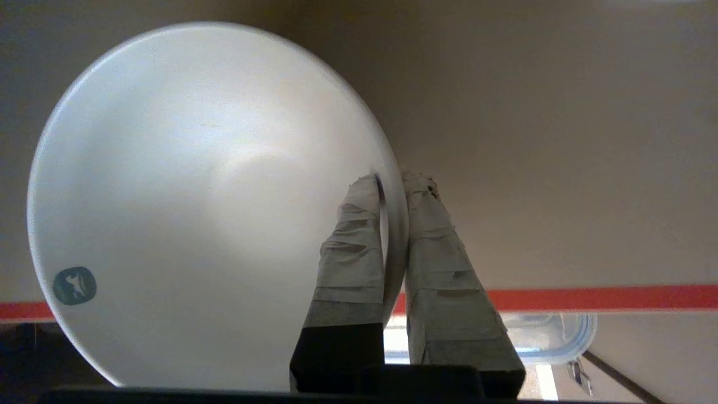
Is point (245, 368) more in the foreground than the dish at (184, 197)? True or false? True.
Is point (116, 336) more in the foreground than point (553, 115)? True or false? True.
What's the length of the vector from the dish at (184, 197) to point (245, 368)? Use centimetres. 7.7cm.
